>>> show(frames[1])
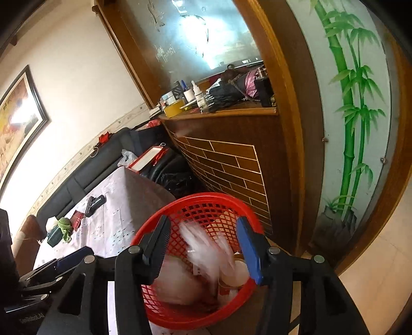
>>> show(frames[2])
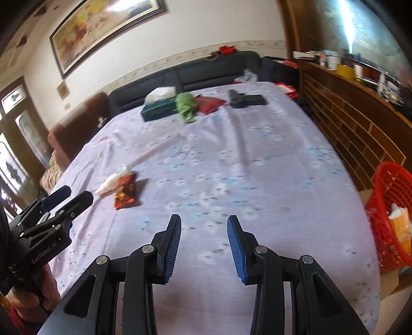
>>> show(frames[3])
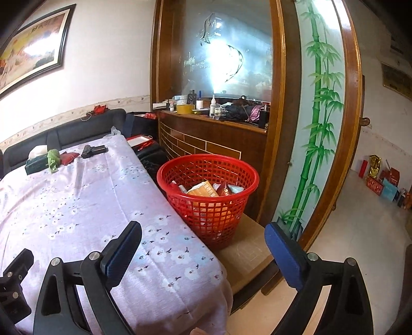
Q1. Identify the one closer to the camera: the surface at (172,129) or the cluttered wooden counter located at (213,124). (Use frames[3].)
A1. the cluttered wooden counter located at (213,124)

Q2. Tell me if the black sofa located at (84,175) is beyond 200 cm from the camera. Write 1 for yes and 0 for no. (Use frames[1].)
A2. 0

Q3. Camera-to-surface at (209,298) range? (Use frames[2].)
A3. ~14.3 cm

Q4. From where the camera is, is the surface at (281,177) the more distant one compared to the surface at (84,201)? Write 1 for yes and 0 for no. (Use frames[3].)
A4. 1

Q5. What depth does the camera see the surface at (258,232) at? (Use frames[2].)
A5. ~18.6 cm

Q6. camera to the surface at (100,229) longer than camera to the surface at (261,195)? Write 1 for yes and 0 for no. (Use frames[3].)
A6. 0

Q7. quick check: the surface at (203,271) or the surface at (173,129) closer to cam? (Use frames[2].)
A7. the surface at (203,271)

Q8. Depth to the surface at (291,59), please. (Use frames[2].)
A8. ~94.7 cm

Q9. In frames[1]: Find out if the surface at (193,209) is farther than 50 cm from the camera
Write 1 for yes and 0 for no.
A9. 0

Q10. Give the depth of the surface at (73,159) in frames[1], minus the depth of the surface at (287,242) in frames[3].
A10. 131.1 cm

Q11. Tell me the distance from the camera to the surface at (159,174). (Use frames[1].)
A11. ~111.3 cm

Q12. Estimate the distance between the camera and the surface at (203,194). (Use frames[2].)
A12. ~25.1 cm

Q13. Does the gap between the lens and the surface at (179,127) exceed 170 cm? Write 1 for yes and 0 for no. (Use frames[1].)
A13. 0

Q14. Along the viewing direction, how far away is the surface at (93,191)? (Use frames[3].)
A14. ~31.2 cm

